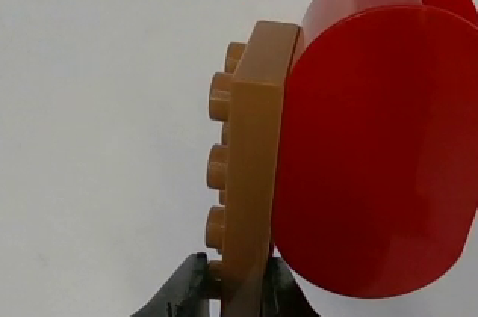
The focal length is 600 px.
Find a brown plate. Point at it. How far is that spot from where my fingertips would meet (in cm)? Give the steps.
Where the fingertips would meet: at (235, 268), depth ≈ 14.9 cm
Brown plate: at (254, 136), depth ≈ 11.6 cm
Ahead = object depth − fingertip depth = 11.6 − 14.9 = -3.3 cm
Right of the fingertips ≈ 0.5 cm
Down from the fingertips ≈ -3.0 cm
Total distance = √(ahead² + right² + down²) = √((-3.3)² + 0.5² + (-3.0)²) = 4.5 cm
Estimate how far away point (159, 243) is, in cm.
24.9
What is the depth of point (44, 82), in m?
0.218
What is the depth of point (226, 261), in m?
0.135
